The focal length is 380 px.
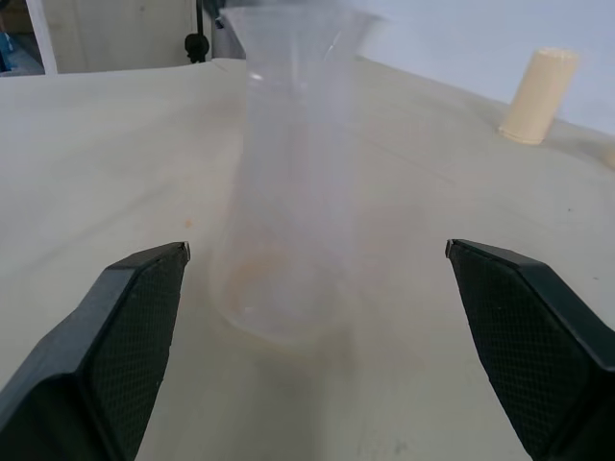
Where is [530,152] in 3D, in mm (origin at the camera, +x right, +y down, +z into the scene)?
(286, -98, 472)

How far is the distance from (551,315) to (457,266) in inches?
1.41

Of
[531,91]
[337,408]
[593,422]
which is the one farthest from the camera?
[531,91]

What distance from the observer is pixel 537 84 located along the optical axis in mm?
480

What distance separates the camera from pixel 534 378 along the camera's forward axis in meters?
0.067

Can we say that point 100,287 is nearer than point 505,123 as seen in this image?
Yes

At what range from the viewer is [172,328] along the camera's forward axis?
8.9 centimetres

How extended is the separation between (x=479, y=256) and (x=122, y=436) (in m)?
0.080

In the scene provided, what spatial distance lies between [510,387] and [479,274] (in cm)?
2.4

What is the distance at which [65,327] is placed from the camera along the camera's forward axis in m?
0.060

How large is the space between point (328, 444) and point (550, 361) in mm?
109

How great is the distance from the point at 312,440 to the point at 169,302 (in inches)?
3.77

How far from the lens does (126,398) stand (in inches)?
2.54

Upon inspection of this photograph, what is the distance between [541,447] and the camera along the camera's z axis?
2.60 inches

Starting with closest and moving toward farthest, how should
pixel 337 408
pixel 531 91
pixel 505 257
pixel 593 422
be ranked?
pixel 593 422, pixel 505 257, pixel 337 408, pixel 531 91

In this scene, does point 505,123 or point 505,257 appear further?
point 505,123

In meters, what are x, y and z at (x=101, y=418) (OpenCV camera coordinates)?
(-0.031, 0.029, 0.058)

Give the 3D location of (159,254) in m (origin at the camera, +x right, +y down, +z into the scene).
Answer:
(-0.032, 0.005, 0.086)

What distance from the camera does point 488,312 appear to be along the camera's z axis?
0.082 m

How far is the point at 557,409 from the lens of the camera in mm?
62

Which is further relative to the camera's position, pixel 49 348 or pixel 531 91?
pixel 531 91

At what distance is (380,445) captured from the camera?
148mm
